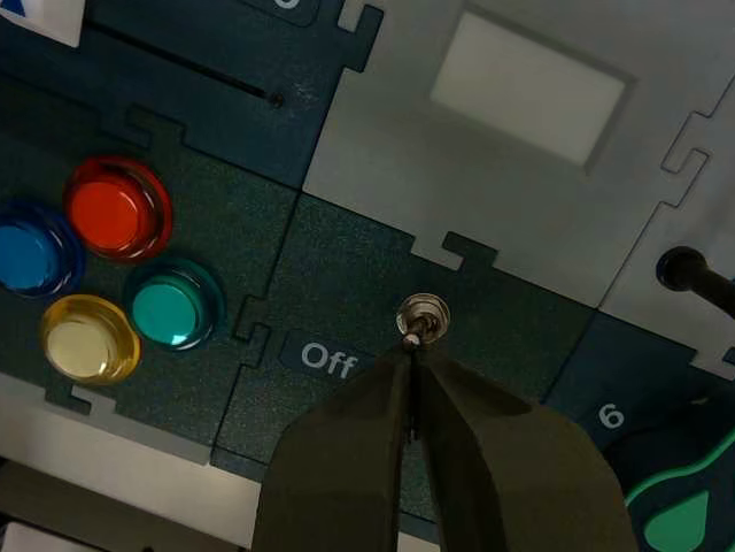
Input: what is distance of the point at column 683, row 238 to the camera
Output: 13.9 centimeters
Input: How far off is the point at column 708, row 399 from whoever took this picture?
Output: 15.5 centimeters
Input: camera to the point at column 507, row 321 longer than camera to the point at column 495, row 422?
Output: Yes
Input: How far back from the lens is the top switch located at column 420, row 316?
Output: 14.8 centimeters
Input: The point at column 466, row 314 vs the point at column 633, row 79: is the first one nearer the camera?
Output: No
